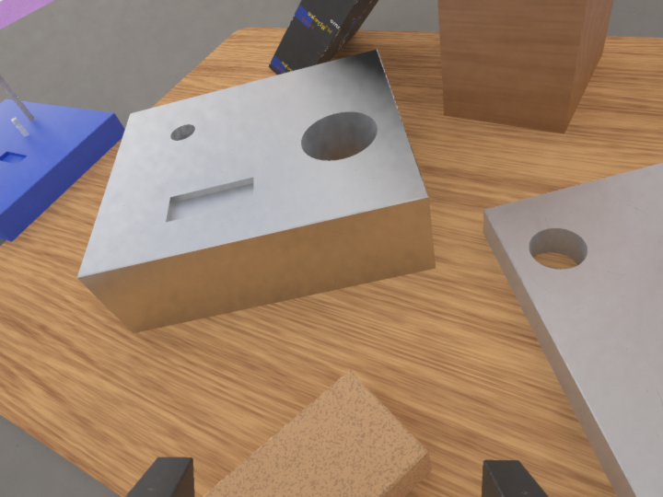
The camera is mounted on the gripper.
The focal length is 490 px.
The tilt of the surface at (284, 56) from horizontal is 90 deg.
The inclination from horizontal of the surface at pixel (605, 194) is 0 deg.
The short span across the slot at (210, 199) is 1.8 cm.
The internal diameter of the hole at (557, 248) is 2.3 cm.
